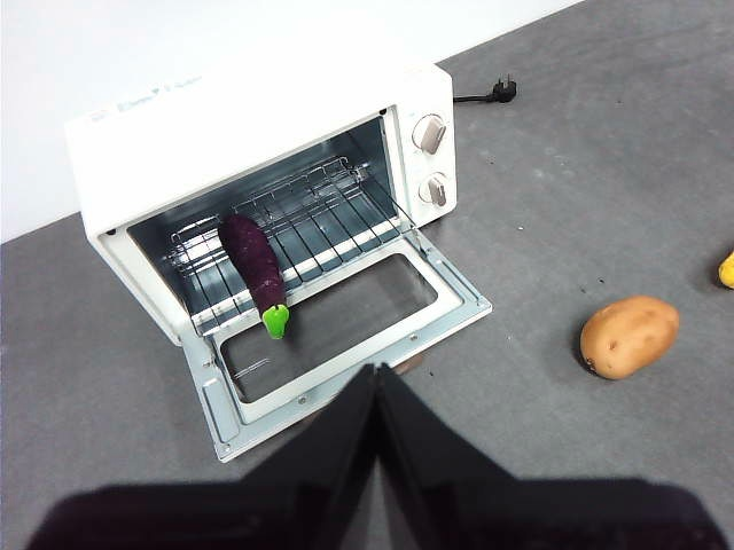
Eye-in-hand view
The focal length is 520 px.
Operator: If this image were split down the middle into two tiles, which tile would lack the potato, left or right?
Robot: Left
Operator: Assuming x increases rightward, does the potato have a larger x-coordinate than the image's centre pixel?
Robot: Yes
